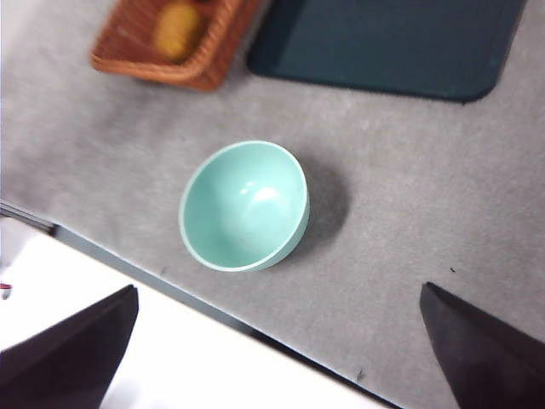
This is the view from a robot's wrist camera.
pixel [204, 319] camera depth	14 inches
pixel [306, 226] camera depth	14 inches
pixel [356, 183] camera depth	14 inches
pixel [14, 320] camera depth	18 inches
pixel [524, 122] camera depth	13 inches
